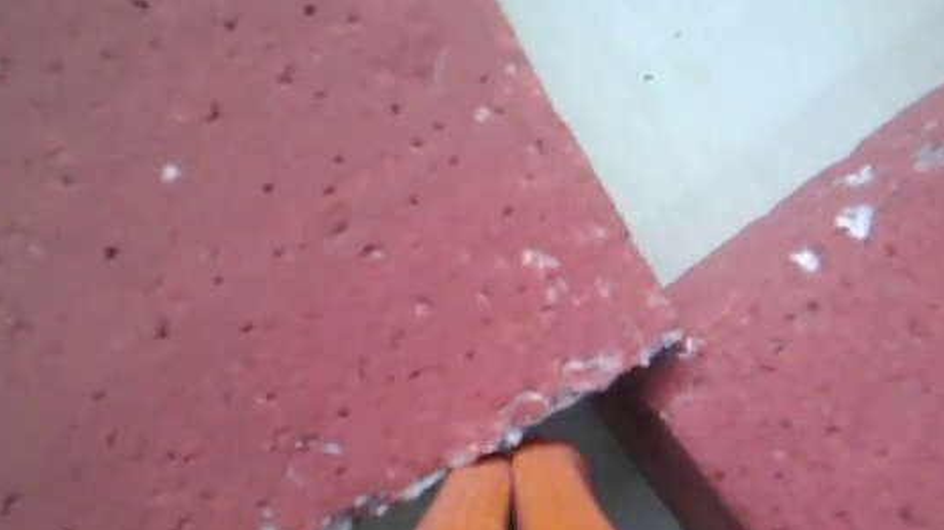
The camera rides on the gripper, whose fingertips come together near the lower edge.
**Calculate the gripper-frame translation, excluding approach, that aligns the gripper with the brick at pixel (292,244). I need it in inches.**
1.2 inches left and 1.3 inches up to line up with the brick at pixel (292,244).

**How much approach distance remains between the fingertips and the brick at pixel (292,244) (inches)?**
Looks like 0.5 inches.

